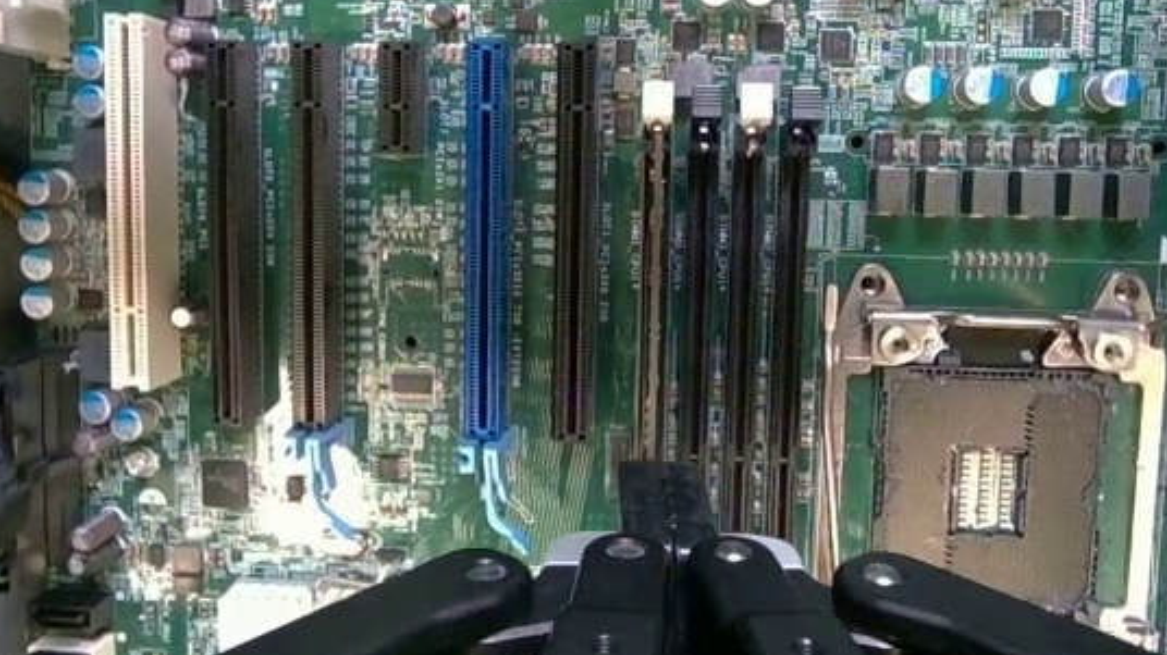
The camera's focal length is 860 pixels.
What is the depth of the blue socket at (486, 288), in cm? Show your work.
Actual size ≈ 9.1 cm
Edges: (483, 442), (491, 38)
Size in pixels = √((491 − 483)² + (442 − 38)²) = 404 px
Distance = focal length × actual size ÷ size in pixels = 860 × 9.1 ÷ 404 = 19.4 cm
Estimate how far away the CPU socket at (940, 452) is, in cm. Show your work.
Actual size ≈ 7.8 cm
Edges: (818, 448), (1156, 460)
Size in pixels = √((1156 − 818)² + (460 − 448)²) = 338 px
Distance = focal length × actual size ÷ size in pixels = 860 × 7.8 ÷ 338 = 19.8 cm
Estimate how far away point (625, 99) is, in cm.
19.5
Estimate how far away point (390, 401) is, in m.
0.20
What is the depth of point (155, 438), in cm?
21.0
